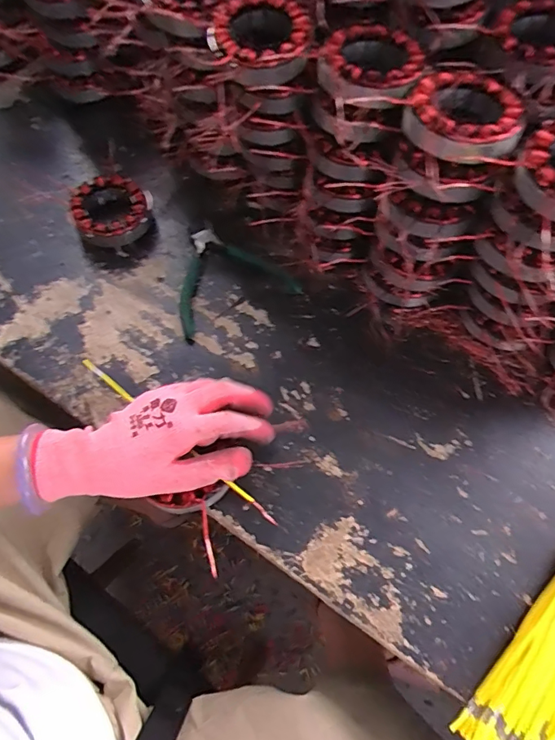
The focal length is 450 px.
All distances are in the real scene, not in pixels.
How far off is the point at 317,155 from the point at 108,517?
0.787 meters

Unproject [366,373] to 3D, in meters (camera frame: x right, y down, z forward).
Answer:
(0.090, 0.004, 0.451)

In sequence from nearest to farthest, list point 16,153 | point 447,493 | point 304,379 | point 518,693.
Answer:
1. point 518,693
2. point 447,493
3. point 304,379
4. point 16,153

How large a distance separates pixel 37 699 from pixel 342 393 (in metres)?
0.361

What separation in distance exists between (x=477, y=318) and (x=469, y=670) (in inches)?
11.93

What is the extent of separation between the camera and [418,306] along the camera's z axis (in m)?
0.479

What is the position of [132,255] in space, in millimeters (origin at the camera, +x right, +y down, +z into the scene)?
(-167, -132, 519)

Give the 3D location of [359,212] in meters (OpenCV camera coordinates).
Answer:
(0.081, -0.157, 0.449)

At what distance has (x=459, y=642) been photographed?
349 mm

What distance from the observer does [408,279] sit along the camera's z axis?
1.396ft

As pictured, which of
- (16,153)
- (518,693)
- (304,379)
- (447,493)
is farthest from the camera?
(16,153)

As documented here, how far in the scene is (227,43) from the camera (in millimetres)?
391

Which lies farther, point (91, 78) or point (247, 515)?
point (91, 78)

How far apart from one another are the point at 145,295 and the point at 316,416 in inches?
8.96

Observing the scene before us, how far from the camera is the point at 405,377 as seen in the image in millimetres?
448

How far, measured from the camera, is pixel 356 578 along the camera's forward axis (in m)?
0.369

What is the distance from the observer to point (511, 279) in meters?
0.380

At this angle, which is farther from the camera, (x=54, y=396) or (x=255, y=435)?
(x=54, y=396)

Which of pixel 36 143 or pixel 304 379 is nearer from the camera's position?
pixel 304 379

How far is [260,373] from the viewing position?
0.452m

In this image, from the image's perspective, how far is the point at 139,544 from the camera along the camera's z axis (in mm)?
901

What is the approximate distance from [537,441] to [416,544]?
0.153 m

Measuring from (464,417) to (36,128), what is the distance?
2.135ft
